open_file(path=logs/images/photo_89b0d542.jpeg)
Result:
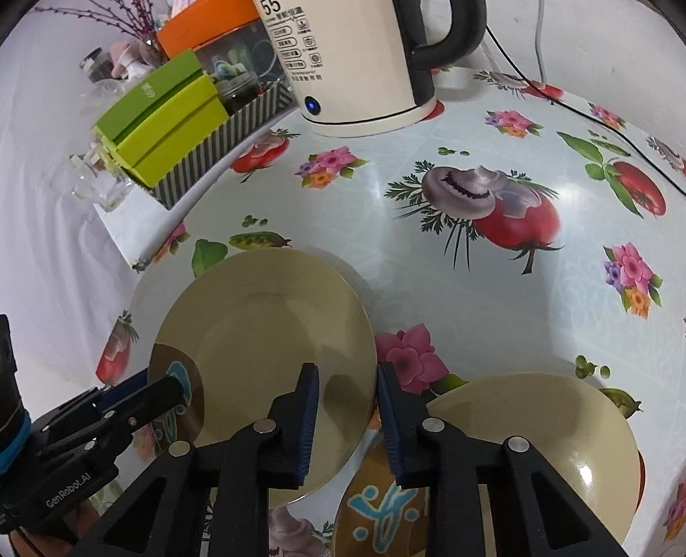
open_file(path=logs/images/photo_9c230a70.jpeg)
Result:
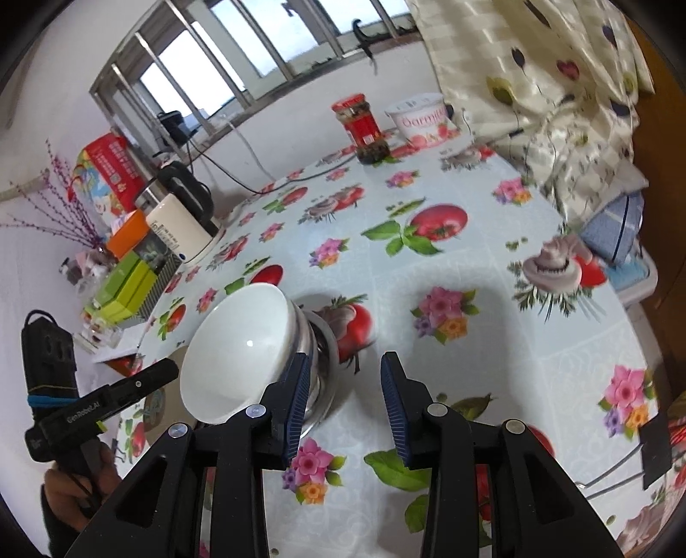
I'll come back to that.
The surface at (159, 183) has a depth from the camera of 0.466 m.
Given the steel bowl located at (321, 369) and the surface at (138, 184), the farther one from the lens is the surface at (138, 184).
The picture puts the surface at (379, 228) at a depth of 0.319 m.
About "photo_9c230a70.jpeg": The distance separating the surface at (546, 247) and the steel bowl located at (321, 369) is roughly 0.225 m.
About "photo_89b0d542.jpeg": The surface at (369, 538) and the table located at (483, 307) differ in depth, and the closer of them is the surface at (369, 538).
